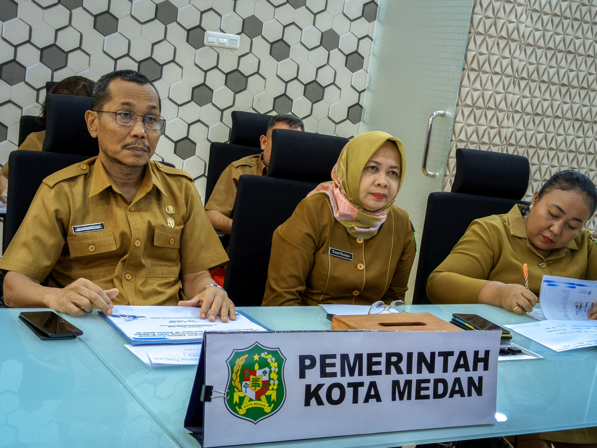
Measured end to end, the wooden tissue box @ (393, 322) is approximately 24 centimeters.
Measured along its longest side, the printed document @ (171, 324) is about 30 centimeters.
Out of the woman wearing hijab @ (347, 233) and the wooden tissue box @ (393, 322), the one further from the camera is the woman wearing hijab.
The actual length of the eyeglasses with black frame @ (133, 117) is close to 16 centimeters.
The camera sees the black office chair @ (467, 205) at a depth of 230 centimeters.
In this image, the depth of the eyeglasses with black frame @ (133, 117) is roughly 180 centimeters.
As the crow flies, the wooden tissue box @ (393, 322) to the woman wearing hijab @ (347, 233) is 56 centimeters.
